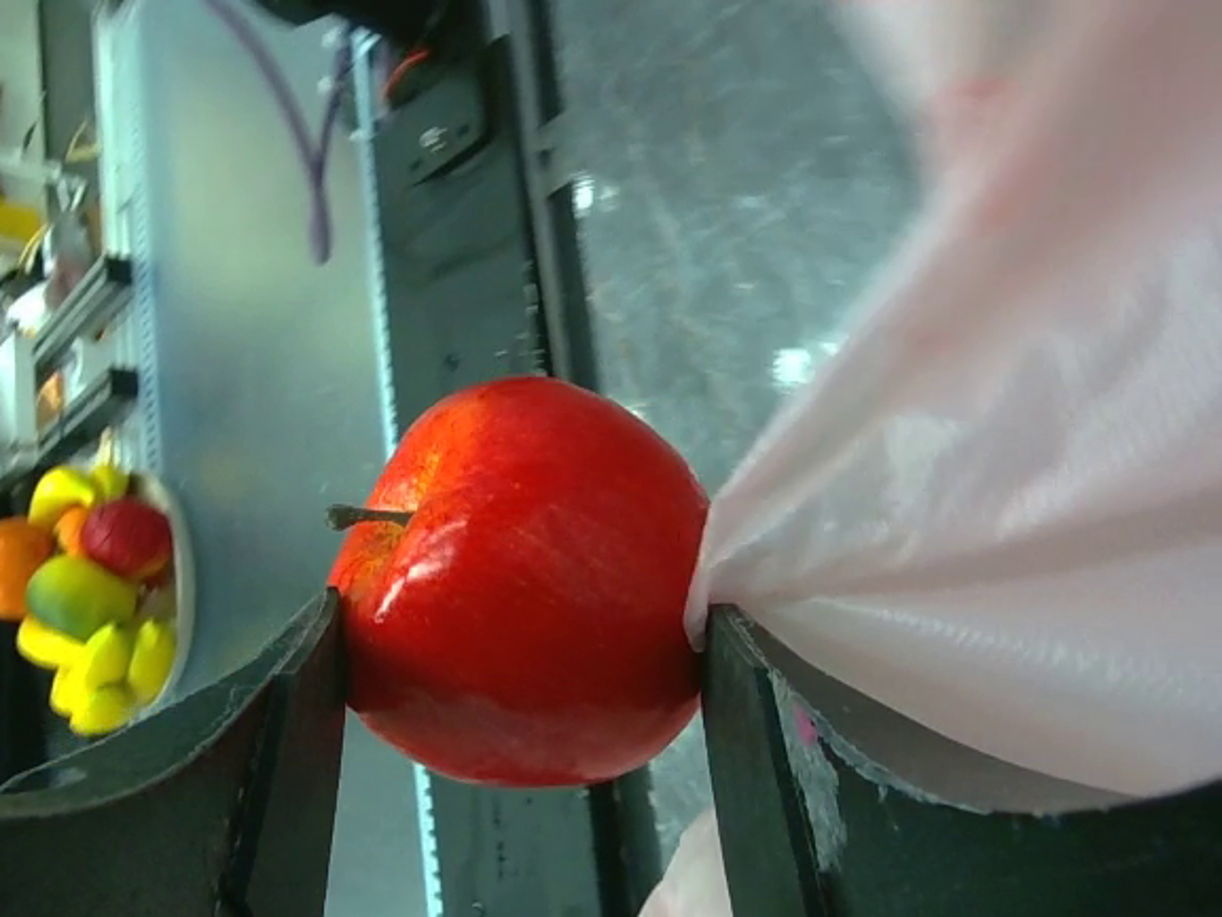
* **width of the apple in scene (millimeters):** 60
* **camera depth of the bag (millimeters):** 214
